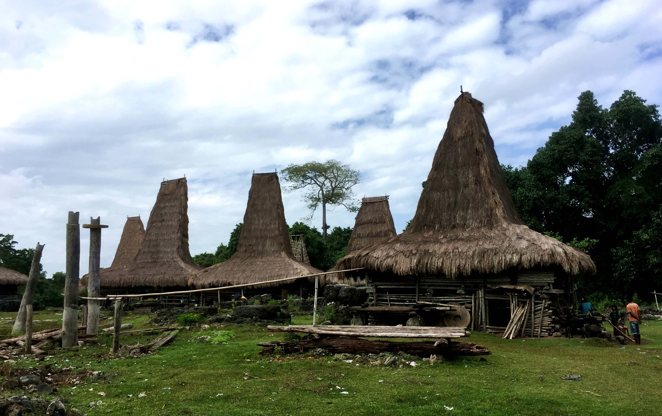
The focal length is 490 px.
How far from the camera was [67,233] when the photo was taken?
12.1 meters

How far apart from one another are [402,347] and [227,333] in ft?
17.8

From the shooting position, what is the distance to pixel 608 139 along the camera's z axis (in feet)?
91.5

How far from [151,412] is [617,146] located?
29.2 metres

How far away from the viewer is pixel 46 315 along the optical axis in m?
24.1

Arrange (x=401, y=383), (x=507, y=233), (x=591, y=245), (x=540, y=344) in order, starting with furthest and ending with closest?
(x=591, y=245), (x=507, y=233), (x=540, y=344), (x=401, y=383)

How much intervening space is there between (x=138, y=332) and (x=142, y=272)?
547 inches

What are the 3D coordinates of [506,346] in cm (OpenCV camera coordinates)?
(399, 314, 1114)

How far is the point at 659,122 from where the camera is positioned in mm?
26453

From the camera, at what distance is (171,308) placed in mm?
19344

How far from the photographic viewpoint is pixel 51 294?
30.0 m

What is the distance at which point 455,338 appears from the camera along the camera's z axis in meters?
9.06

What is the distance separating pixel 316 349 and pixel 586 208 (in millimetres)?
22110

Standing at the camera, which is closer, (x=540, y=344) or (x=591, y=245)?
(x=540, y=344)

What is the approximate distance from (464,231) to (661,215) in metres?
13.9

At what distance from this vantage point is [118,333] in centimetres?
1031

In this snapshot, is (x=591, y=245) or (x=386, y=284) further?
(x=591, y=245)

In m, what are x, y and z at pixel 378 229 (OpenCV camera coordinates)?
(2.99, 1.32, 30.67)

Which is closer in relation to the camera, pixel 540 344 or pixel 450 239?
pixel 540 344

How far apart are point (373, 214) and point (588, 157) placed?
41.3 feet

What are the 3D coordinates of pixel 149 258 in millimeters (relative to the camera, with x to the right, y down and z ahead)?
(-10247, 2837, 27672)

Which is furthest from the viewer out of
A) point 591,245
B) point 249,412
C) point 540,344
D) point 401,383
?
point 591,245

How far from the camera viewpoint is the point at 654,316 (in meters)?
18.9
